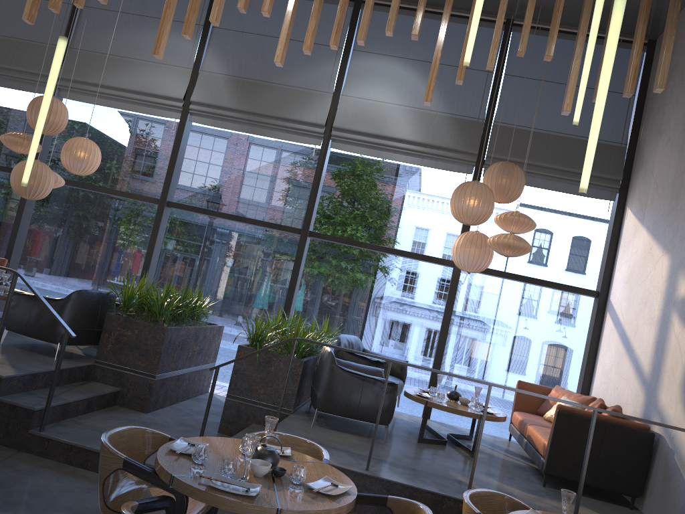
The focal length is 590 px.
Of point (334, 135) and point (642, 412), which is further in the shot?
point (334, 135)

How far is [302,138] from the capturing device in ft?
26.6

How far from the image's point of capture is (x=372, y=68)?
8.09 m

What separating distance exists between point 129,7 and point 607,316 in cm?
783

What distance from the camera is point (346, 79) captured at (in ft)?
26.6

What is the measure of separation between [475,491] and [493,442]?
334 cm

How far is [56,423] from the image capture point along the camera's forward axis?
510 cm

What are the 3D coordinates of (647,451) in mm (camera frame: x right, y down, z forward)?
(2618, 1666, 5085)

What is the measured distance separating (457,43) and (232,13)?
3.20 m

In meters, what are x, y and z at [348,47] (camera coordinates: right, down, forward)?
(0.08, -2.88, 8.14)

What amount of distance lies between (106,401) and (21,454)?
1.23 metres

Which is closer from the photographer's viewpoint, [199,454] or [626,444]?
[199,454]

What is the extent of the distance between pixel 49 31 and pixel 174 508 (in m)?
8.25

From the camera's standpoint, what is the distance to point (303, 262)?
801 centimetres

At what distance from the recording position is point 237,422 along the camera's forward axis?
5959mm

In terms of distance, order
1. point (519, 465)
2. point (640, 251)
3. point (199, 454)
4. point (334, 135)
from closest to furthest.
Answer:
point (199, 454), point (519, 465), point (640, 251), point (334, 135)

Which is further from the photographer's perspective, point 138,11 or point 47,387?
point 138,11

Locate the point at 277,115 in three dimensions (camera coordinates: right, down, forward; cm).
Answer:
(-88, -193, 811)

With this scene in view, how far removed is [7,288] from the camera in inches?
277

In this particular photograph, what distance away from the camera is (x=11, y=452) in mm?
4709

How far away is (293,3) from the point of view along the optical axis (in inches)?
210

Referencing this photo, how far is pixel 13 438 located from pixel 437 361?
4.75 metres

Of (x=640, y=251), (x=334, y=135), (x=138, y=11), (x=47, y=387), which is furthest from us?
(x=138, y=11)
